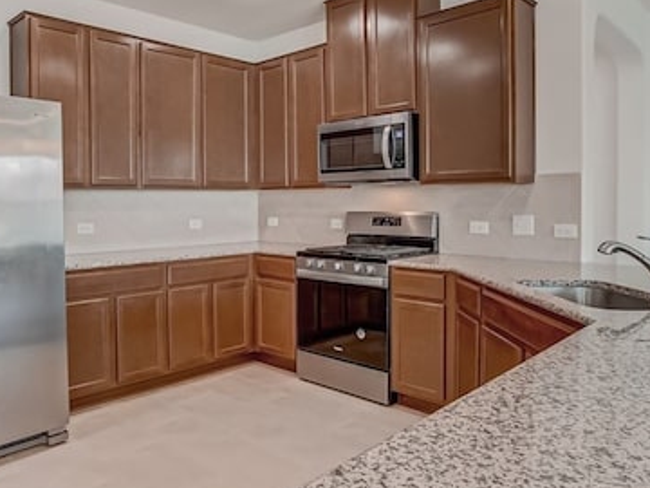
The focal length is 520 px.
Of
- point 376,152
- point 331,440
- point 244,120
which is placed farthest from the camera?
point 244,120

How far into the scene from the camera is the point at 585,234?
3264 millimetres

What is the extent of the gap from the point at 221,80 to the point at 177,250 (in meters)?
1.43

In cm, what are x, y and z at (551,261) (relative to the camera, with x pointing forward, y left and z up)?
(332, -133, -9)

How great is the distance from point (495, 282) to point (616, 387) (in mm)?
1530

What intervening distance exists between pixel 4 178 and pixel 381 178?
2.29 metres

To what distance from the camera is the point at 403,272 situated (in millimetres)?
3331

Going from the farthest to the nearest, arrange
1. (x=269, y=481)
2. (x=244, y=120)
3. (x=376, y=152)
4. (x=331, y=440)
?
1. (x=244, y=120)
2. (x=376, y=152)
3. (x=331, y=440)
4. (x=269, y=481)

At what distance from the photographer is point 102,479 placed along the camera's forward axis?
8.03 feet

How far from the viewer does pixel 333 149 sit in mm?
3844

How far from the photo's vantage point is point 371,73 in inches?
143

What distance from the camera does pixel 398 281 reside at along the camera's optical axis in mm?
3349

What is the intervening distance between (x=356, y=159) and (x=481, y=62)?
1009mm

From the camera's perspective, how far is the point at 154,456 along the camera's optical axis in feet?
8.83

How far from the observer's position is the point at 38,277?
2.65 metres

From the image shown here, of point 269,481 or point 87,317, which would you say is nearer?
point 269,481

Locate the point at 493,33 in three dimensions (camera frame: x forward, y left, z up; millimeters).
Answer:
(3102, -971, 1235)

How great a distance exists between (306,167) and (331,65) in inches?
31.4

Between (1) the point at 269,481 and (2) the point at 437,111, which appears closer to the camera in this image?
(1) the point at 269,481

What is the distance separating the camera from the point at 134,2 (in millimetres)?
3679

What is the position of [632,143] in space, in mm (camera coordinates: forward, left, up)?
(4457, -2435, 821)

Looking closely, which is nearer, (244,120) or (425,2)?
(425,2)

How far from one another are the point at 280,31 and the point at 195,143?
1387 mm
